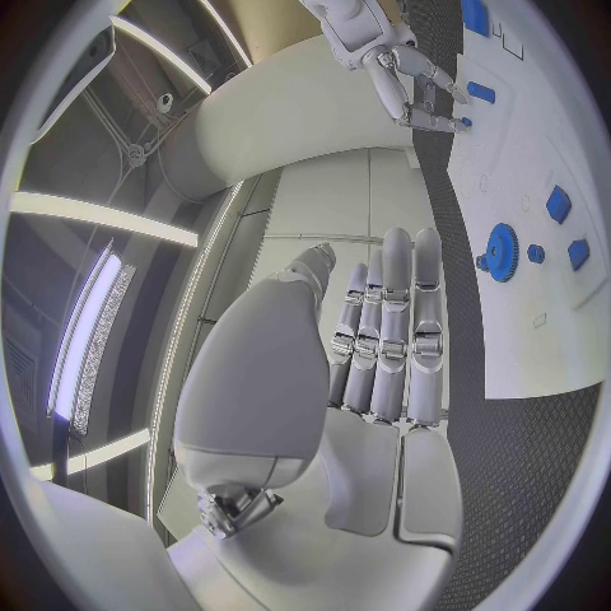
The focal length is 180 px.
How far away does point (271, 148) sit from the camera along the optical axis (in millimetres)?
1187

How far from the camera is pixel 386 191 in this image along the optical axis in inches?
45.30

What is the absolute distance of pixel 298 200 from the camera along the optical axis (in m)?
1.386

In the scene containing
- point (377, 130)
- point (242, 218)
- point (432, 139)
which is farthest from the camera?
point (242, 218)

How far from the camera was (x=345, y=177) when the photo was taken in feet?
4.230

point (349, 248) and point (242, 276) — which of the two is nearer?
point (349, 248)

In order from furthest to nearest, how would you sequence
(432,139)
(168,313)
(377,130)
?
(168,313) > (377,130) > (432,139)

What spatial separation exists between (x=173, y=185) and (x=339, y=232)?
1879 mm

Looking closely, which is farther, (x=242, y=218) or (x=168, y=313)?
(x=242, y=218)

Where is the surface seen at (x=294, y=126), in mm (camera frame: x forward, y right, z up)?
(1015, -106, 1072)

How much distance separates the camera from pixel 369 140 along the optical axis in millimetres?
1040

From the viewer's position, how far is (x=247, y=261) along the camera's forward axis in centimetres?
178.5

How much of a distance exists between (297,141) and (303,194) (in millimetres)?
365

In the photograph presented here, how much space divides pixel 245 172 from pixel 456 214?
67.55 inches

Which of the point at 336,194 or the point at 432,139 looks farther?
the point at 336,194

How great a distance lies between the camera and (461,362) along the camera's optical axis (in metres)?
0.267

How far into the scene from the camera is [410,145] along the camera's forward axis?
0.976m

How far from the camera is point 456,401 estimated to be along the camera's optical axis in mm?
268

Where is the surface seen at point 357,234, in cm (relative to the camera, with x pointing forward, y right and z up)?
(114.7, 33.7, 40.9)

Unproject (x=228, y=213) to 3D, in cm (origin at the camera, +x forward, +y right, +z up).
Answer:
(196.0, -103.4, 97.1)

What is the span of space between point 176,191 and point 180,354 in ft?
4.825

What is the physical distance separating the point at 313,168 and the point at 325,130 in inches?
15.94

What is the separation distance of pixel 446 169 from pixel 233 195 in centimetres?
226.6
